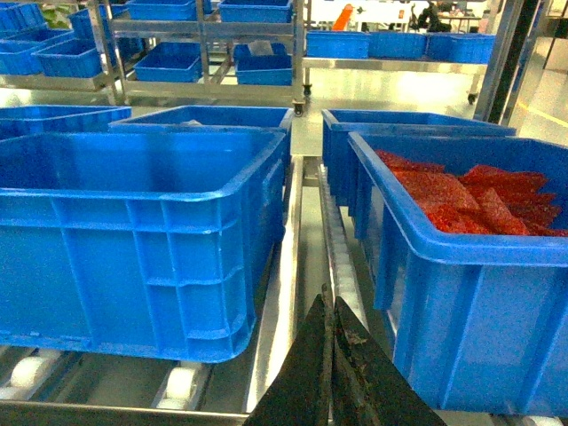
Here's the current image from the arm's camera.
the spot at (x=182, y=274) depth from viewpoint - 295 mm
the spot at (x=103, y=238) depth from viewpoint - 288 mm
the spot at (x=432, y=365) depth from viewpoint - 282 mm
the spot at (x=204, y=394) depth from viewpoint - 335 mm
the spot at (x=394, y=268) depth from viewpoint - 355 mm
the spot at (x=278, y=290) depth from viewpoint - 473 mm
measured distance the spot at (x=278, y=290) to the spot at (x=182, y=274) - 199 mm
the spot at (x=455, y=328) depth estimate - 264 mm
